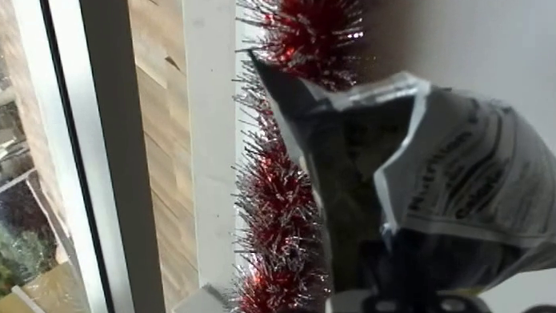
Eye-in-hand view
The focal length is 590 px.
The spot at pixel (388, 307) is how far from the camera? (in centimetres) Approximately 12.4 centimetres.
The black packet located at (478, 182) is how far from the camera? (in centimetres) Approximately 15.9 centimetres.
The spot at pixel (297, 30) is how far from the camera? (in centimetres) Approximately 35.4 centimetres.
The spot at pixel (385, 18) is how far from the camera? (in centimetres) Approximately 35.6 centimetres.
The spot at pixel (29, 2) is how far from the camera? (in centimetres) Approximately 51.4 centimetres.
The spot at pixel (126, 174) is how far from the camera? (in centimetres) Approximately 57.7 centimetres.
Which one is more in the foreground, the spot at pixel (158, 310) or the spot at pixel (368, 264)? I'd say the spot at pixel (368, 264).
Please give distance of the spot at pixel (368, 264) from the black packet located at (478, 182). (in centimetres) 3.8 centimetres or so.
